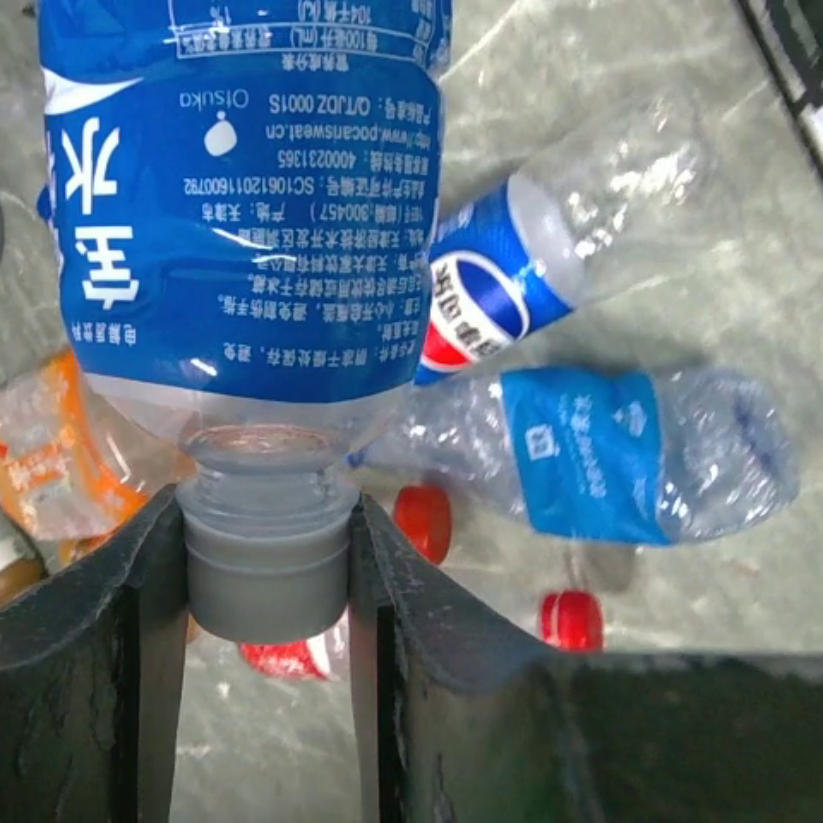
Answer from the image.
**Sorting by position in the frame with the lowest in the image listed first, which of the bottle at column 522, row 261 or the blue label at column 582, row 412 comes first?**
The blue label

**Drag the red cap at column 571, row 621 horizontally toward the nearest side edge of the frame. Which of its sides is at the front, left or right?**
Right

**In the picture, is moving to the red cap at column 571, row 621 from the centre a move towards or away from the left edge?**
Away from

